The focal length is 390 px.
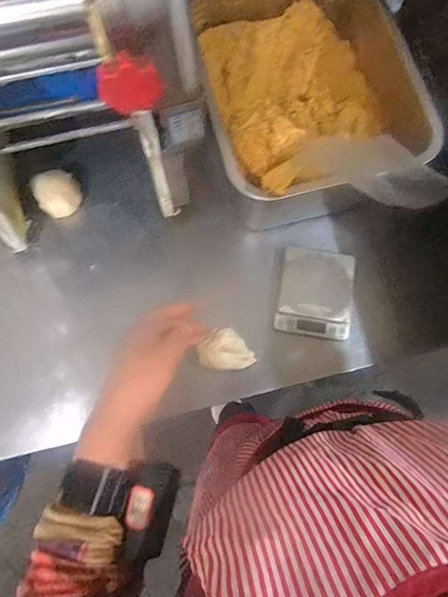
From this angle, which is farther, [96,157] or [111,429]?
[96,157]

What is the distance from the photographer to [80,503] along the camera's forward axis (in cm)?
30.1

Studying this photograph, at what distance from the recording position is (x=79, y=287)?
562 mm

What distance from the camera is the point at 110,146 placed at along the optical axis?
587 millimetres

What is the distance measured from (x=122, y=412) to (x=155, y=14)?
1.009ft

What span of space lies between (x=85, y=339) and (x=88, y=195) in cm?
22.1

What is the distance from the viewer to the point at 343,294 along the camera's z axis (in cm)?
55.4

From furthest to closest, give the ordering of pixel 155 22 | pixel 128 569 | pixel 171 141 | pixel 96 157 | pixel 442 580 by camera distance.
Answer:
pixel 96 157
pixel 171 141
pixel 128 569
pixel 155 22
pixel 442 580

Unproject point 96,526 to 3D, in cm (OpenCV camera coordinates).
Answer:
(-9.7, 17.3, 29.3)

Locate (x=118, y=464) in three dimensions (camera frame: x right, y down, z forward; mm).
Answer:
(-88, 139, 322)

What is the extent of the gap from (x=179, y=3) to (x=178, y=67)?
1.72 inches

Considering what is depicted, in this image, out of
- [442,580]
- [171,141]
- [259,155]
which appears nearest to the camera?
[442,580]

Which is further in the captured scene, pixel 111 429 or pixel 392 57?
pixel 392 57

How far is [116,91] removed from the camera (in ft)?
0.90

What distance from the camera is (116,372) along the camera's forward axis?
0.35 meters

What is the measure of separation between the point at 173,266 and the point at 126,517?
0.38 m

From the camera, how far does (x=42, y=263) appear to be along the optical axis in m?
0.56

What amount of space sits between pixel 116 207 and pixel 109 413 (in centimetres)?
35.6

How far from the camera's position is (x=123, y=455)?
1.073ft

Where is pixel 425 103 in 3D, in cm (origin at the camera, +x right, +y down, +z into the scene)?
(24.5, -23.8, 47.0)

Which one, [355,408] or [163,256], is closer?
[355,408]

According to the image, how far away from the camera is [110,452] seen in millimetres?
324

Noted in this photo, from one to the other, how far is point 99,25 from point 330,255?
1.319 feet
